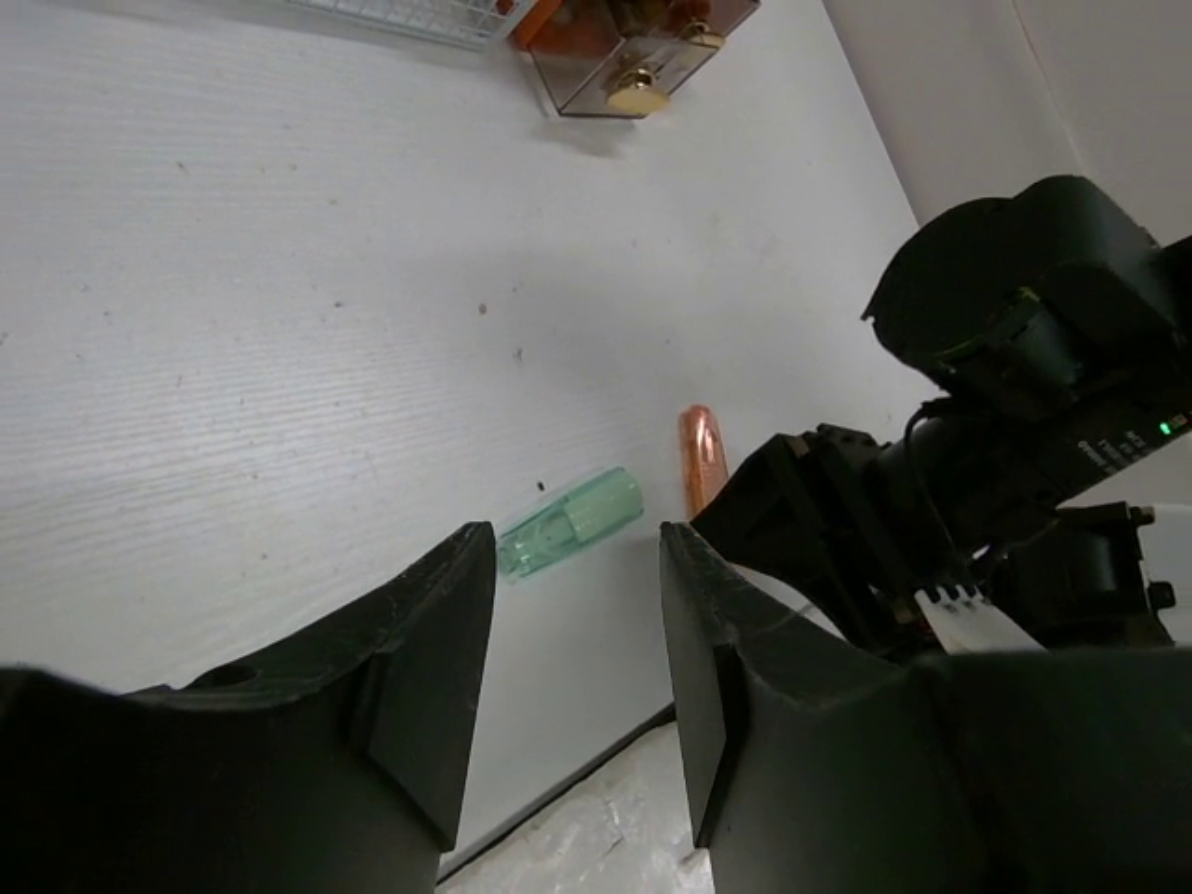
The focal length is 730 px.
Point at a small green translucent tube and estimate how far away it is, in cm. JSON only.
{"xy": [593, 511], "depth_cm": 33.6}
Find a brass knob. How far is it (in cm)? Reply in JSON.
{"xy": [636, 94], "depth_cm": 41.4}
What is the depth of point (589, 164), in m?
0.428
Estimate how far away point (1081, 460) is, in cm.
26.0
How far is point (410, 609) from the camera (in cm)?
9.6
